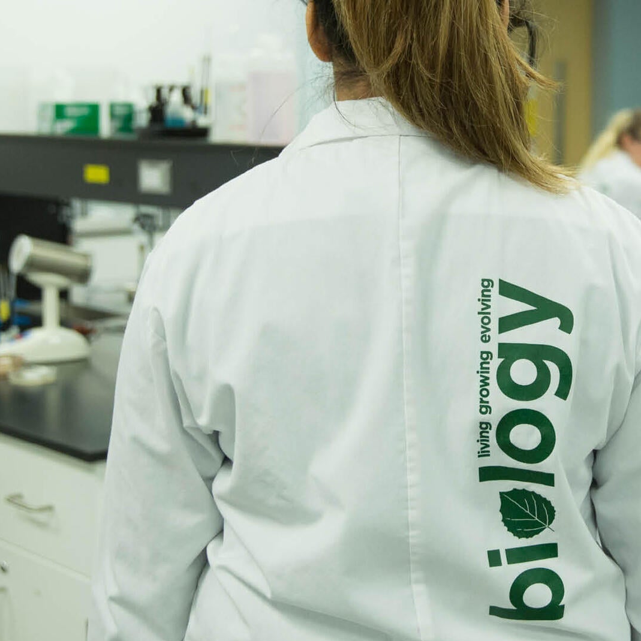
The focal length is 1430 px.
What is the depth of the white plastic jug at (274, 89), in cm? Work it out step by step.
Endpoints: (272, 34), (270, 144)
Real span: about 18.3 cm
Span in pixels = sqrt((272 - 270)^2 + (144 - 34)^2) = 110 px
Depth = focal length * real span / span in pixels = 1430 * 18.3 / 110 = 237.9 cm
